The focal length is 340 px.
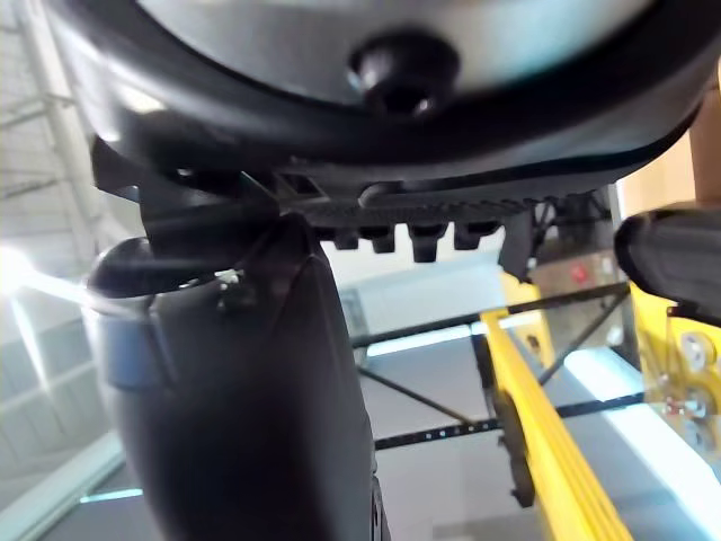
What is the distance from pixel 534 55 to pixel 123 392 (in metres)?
0.087

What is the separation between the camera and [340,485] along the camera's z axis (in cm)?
7.6

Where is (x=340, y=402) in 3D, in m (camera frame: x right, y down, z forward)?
(-0.006, 0.030, 0.080)

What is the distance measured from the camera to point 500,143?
5.9cm

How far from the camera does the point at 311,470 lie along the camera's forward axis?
69 millimetres

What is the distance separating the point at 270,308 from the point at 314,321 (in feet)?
0.048

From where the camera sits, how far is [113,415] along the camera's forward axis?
0.202 ft

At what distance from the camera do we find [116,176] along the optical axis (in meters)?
0.069

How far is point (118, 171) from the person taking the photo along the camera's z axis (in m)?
0.068

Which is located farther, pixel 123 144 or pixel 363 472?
pixel 363 472

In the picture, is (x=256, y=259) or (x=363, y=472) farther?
(x=363, y=472)

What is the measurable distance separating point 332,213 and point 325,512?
0.068m

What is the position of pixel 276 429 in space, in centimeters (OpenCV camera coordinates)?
(-1.8, 2.9, 6.5)

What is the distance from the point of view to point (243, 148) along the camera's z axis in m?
0.060

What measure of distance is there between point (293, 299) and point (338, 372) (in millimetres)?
25

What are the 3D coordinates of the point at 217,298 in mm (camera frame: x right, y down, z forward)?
(-24, 4, 53)

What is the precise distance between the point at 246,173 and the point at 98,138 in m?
0.030

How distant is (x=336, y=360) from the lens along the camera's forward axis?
0.078 meters

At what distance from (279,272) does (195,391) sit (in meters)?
0.026

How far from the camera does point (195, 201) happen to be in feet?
0.218
